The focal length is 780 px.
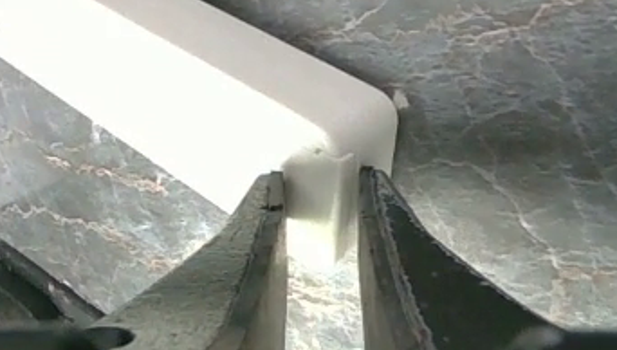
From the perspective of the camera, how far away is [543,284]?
14.3 centimetres

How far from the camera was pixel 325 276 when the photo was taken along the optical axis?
191 mm

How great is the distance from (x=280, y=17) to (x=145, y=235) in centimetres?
11.3

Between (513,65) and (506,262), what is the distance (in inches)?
1.56

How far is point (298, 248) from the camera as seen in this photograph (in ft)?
0.509

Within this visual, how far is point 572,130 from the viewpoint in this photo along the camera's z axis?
0.124m

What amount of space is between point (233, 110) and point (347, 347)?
0.246ft

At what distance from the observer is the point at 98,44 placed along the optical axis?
0.176m

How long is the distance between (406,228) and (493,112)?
0.113 ft

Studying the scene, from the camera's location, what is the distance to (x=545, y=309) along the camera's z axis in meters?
0.145

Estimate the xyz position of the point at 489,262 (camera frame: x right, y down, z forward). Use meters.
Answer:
(0.035, 0.016, 0.149)

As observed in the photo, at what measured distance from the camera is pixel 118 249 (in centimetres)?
27.1

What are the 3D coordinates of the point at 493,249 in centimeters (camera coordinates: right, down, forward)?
(3.5, 1.4, 14.8)

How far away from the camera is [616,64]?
4.47 inches

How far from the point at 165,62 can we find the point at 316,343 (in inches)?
3.41

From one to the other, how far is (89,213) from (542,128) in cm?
18.8

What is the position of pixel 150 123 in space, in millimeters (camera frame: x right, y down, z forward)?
(-35, -12, 173)

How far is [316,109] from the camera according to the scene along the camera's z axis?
0.463 feet

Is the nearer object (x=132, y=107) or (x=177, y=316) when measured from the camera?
(x=177, y=316)
